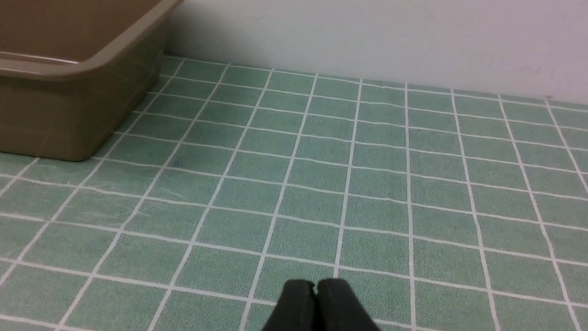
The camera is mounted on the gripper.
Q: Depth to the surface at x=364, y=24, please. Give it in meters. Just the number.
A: 0.564
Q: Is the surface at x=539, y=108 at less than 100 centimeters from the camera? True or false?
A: true
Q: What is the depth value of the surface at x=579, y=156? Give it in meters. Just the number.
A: 0.505
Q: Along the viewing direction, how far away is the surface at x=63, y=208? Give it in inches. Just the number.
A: 14.4
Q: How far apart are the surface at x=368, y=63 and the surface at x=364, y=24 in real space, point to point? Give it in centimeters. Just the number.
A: 4.5
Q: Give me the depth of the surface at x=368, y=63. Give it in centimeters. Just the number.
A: 59.1
